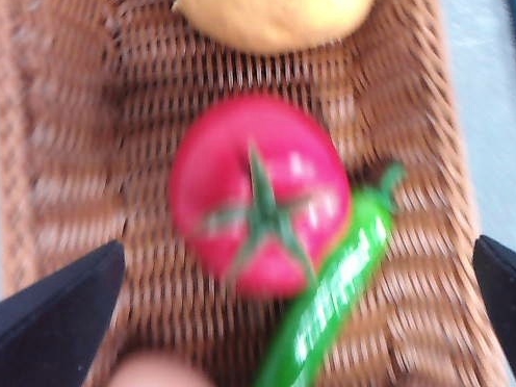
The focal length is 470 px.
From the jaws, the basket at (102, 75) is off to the left as seen in the photo.
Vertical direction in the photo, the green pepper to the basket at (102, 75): up.
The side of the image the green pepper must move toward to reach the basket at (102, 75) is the left.
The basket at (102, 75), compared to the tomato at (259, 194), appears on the left side in the image.
